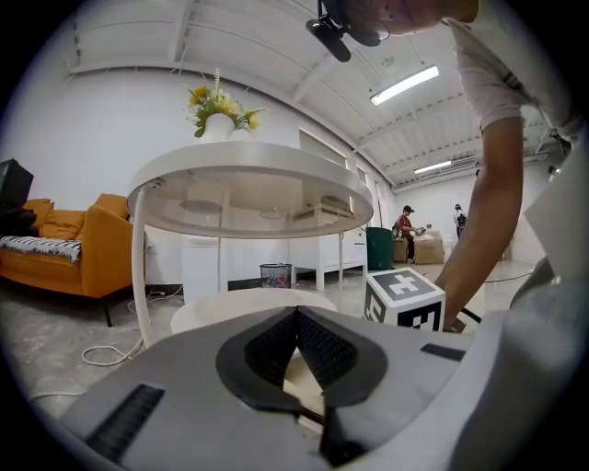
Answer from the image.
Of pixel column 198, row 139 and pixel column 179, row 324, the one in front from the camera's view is pixel column 179, row 324.
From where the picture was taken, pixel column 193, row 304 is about 33.9 cm away.
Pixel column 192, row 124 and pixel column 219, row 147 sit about 186.5 cm from each other.
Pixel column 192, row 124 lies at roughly 108.8 cm from the camera.
